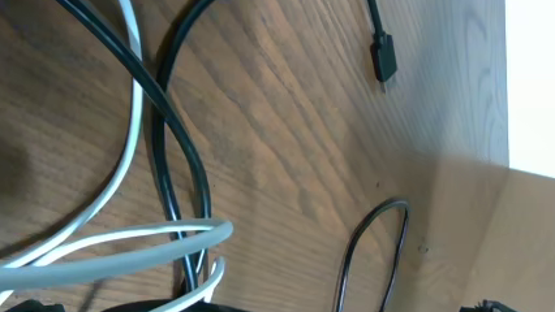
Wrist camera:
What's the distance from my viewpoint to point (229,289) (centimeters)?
It's 21cm away.
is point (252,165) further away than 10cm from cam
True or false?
True.
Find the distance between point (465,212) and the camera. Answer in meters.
Looks like 0.69m.
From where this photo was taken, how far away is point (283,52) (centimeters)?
20cm.
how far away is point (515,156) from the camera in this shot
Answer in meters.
It's roughly 0.93m from the lens.
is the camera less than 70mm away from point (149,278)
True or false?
False.
